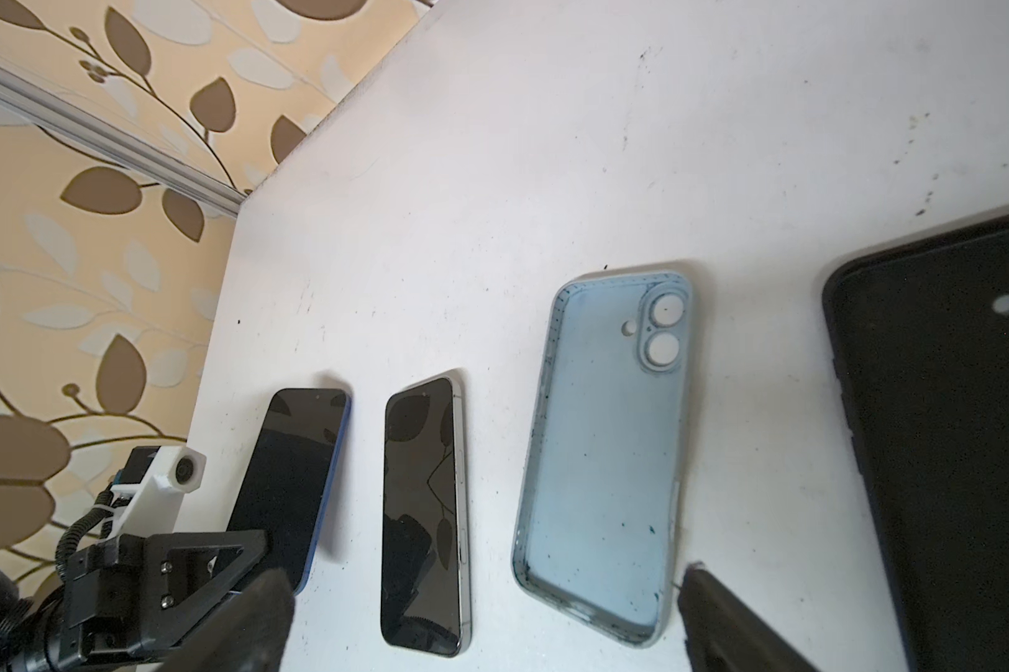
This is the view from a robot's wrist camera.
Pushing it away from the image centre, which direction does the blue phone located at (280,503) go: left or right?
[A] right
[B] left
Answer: [B] left
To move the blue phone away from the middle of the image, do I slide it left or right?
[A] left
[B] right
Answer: [A] left
